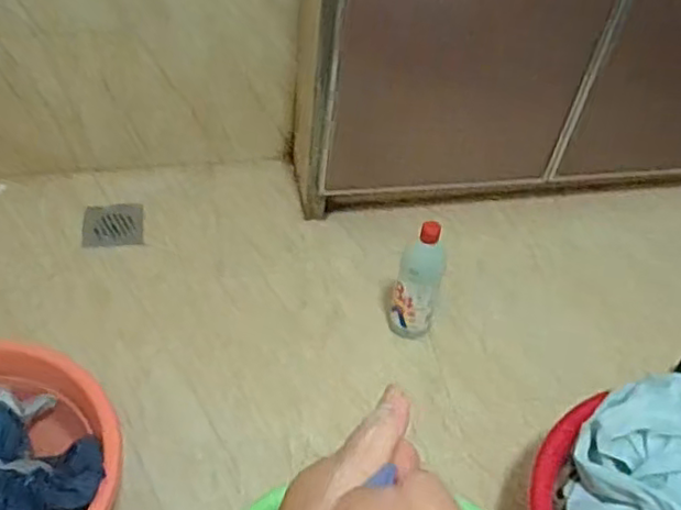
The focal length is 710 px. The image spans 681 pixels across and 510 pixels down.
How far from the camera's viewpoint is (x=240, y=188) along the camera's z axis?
3.897ft

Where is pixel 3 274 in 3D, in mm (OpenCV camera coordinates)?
(-527, 30, 1076)

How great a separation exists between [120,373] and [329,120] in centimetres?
46.2

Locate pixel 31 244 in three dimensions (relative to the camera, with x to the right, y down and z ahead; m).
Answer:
(-0.499, -0.016, 1.114)

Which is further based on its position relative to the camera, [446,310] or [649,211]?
[649,211]

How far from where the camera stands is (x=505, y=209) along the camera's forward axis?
125.3cm

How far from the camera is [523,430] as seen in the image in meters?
0.92

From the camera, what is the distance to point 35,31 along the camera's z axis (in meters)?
1.01

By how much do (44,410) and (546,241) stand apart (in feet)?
2.69

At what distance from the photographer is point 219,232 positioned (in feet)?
3.71

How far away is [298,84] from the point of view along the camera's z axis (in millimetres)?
1165

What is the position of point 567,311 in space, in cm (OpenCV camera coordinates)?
(33.5, 8.6, 108.8)

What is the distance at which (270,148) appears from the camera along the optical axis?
1.22m

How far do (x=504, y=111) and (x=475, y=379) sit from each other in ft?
1.34

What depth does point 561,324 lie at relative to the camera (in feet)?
3.50

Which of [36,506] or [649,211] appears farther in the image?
[649,211]

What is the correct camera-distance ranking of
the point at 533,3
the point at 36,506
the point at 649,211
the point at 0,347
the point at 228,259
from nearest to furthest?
the point at 36,506
the point at 0,347
the point at 533,3
the point at 228,259
the point at 649,211

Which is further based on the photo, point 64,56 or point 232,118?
point 232,118

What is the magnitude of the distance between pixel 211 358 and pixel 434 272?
0.33 m

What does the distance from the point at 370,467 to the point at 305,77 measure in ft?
2.97

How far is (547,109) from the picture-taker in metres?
1.09

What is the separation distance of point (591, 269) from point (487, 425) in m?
0.36

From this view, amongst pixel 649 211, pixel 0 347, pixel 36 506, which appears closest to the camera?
pixel 36 506
